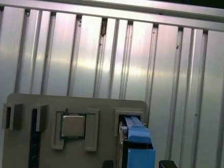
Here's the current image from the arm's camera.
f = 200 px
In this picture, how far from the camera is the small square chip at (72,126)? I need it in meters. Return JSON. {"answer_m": 0.293}
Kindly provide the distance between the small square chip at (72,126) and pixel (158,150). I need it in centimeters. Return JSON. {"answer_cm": 13.4}
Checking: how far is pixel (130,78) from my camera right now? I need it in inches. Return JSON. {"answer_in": 12.3}
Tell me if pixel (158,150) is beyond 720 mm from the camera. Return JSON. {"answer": false}
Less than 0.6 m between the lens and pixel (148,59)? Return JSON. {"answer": true}
